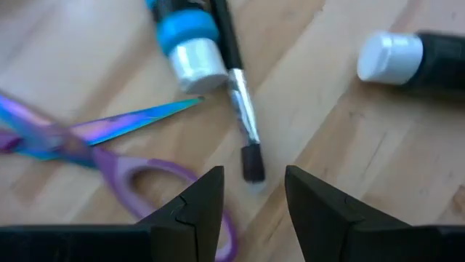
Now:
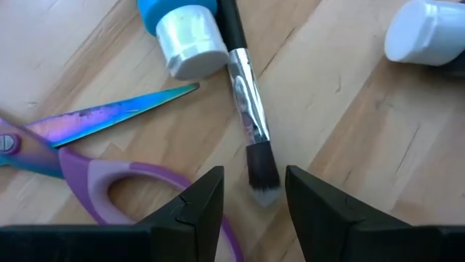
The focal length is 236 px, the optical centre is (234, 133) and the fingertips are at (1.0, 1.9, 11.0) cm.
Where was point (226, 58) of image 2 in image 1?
[225, 78]
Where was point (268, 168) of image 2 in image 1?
[257, 165]
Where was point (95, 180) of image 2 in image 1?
[121, 173]
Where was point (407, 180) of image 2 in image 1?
[374, 177]
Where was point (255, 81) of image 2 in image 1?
[249, 94]
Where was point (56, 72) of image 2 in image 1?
[91, 86]
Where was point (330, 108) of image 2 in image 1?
[311, 117]
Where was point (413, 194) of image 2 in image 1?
[379, 188]
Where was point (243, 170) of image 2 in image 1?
[238, 166]
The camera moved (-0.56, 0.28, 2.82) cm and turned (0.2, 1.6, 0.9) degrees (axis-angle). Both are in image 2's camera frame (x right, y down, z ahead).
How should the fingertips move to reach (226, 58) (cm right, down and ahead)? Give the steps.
Same point in image 1: (225, 78)
Lens distortion: small
Without the rotation = (225, 78) rotated by (-0.2, -1.6, -0.9) degrees = (218, 79)
Disparity in y = 79 - 58 = 21 px
Pixels from centre = 79 - 133 = -54 px
Depth = (focal length * move down - pixels from centre * move ahead) / disparity = (236 * 0.28 - (-54) * 2.82) / 21 = (66.08 - (-152.28)) / 21 = 218.36 / 21 = 10.4 cm
Right of the camera = (x - centre x) * depth / focal length = (226 - 234) * 10.4 / 236 = -0.4 cm
Down from the camera = (y - centre y) * depth / focal length = (58 - 133) * 10.4 / 236 = -3.3 cm
Offset = (right, down, depth) - fingertips = (-0.4, -3.3, 10.4) - (1.0, 1.9, 11.0) = (-1.4, -5.2, -0.6) cm
Between the fingers? no
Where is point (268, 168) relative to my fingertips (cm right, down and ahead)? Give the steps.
Same point in image 1: (257, 165)
Lens distortion: small
Without the rotation = (257, 165) rotated by (-0.2, -1.6, -0.9) degrees = (251, 165)
Disparity in x = 251 - 268 = -17 px
Pixels from centre = 251 - 234 = 17 px
Depth = (focal length * move right - pixels from centre * move ahead) / disparity = (236 * (-0.56) - 17 * 2.82) / (-17) = (-132.16 - 47.94) / (-17) = -180.1 / (-17) = 10.6 cm
Right of the camera = (x - centre x) * depth / focal length = (268 - 234) * 10.6 / 236 = 1.5 cm
Down from the camera = (y - centre y) * depth / focal length = (168 - 133) * 10.6 / 236 = 1.6 cm
Offset = (right, down, depth) - fingertips = (1.5, 1.6, 10.6) - (1.0, 1.9, 11.0) = (0.5, -0.3, -0.4) cm
Between the fingers? yes
